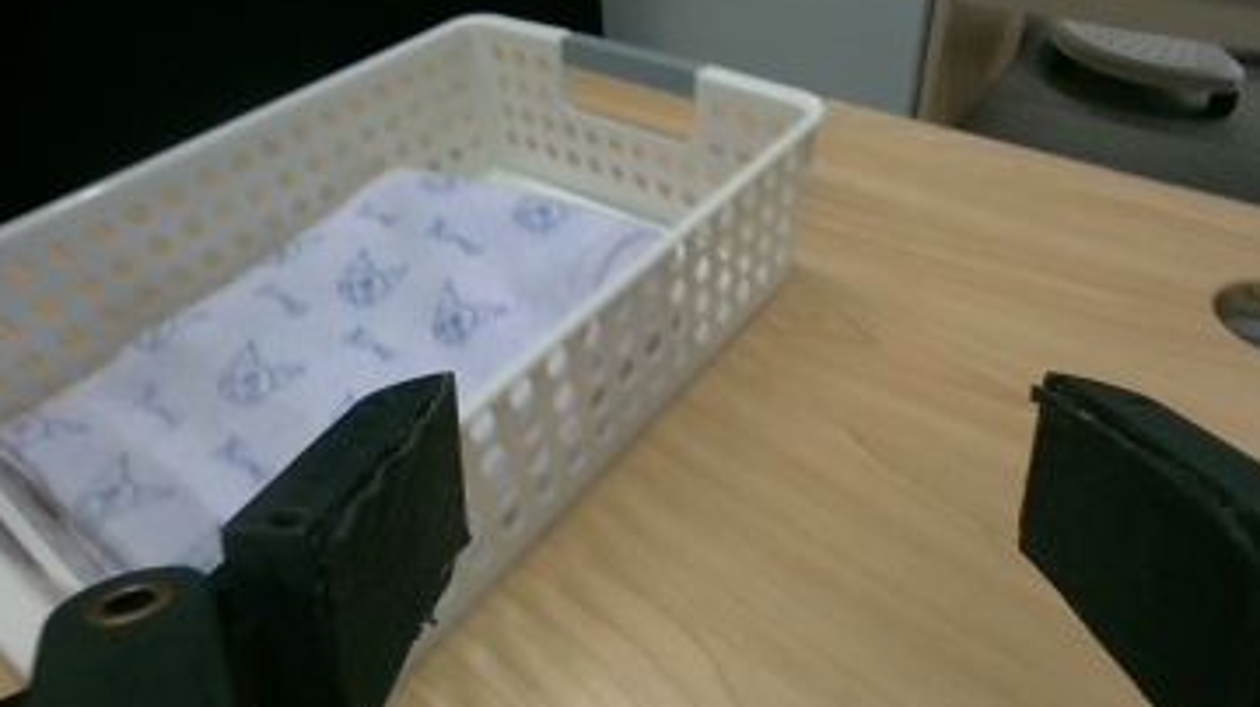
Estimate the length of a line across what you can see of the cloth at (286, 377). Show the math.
True size ≈ 19.9 cm
Edges: (67, 523), (554, 200)
Size in pixels = sqrt((554 - 67)^2 + (523 - 200)^2) = 584 px
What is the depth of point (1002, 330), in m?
0.319
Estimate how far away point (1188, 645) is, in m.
0.070
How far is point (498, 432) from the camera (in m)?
0.211
